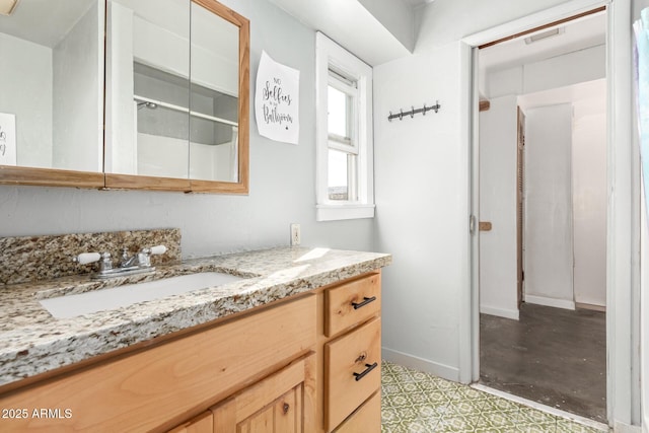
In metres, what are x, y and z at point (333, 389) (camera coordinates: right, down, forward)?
(0.03, 0.58, 1.11)

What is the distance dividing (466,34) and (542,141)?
7.04ft

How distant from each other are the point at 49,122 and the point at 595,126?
14.6ft

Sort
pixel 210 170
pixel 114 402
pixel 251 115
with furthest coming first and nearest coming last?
1. pixel 251 115
2. pixel 210 170
3. pixel 114 402

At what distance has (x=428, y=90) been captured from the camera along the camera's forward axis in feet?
7.13

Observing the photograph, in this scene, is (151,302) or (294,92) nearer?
(151,302)

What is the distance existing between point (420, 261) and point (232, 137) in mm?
1457

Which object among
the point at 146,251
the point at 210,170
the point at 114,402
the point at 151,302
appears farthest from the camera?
the point at 210,170

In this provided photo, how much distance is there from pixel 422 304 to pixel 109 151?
1940 millimetres

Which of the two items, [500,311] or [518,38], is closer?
[518,38]

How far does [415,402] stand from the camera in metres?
1.86

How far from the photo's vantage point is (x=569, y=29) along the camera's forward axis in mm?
2625

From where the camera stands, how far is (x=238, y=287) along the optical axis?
84 centimetres

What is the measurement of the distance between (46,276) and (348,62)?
6.48 feet

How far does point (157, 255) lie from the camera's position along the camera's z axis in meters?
1.18

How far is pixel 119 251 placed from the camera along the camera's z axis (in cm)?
110

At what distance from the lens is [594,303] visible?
3.47 m

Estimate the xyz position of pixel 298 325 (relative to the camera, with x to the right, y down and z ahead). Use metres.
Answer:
(-0.07, 0.31, 0.97)

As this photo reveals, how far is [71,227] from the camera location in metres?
1.02

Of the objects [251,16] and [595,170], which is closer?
[251,16]

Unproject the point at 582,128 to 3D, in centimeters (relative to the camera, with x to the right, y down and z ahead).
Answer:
(274, -94, 356)

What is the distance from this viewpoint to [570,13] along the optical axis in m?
1.73

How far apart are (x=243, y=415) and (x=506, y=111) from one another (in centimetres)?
343
